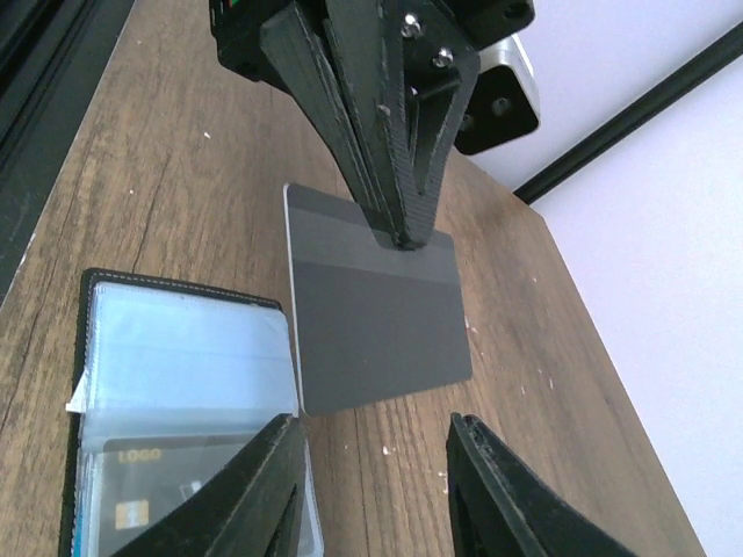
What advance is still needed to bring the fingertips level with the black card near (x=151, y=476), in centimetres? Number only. 4.8
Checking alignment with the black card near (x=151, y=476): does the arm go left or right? left
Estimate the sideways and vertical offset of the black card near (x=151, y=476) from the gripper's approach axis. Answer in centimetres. left: 8.4 / down: 6.7
